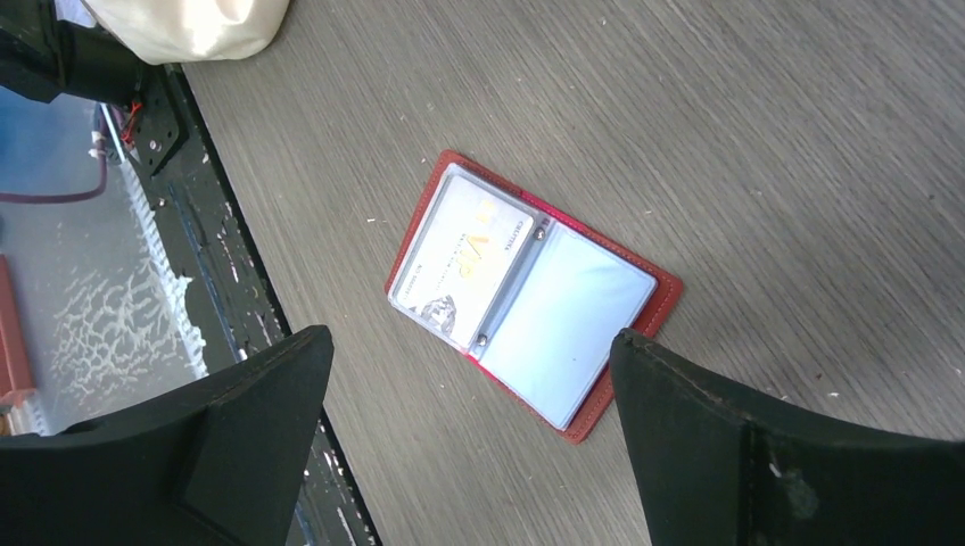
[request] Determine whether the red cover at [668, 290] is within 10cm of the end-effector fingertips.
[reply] no
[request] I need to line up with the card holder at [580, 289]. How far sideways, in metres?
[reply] Looks like 0.057m right.
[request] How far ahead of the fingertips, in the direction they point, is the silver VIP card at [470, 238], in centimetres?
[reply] Close to 11.5cm.
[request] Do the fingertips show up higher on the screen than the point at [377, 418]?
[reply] Yes.
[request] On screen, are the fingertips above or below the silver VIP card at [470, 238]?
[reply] In the frame, the fingertips are below the silver VIP card at [470, 238].
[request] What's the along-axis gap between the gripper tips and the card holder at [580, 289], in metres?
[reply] The card holder at [580, 289]: 0.078m.
